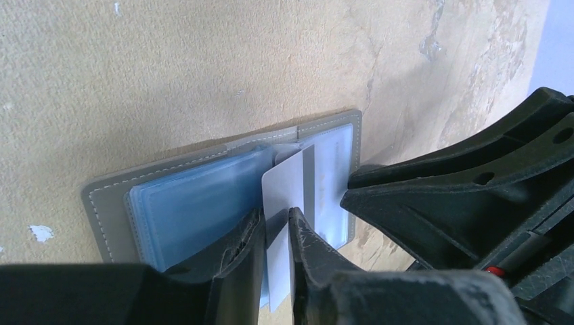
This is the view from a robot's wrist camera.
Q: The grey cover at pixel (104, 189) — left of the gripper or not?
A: Yes
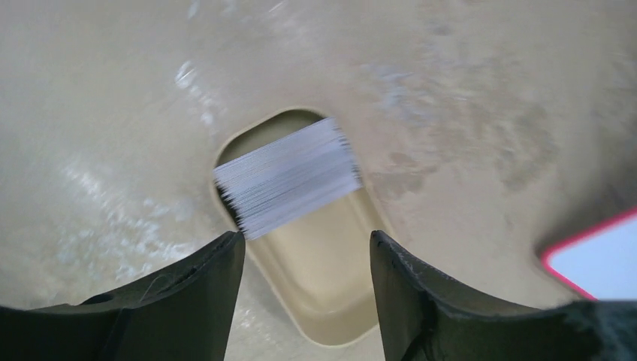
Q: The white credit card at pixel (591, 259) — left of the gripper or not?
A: No
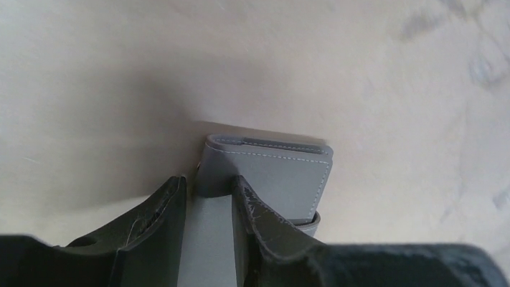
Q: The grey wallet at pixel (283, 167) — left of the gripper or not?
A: No
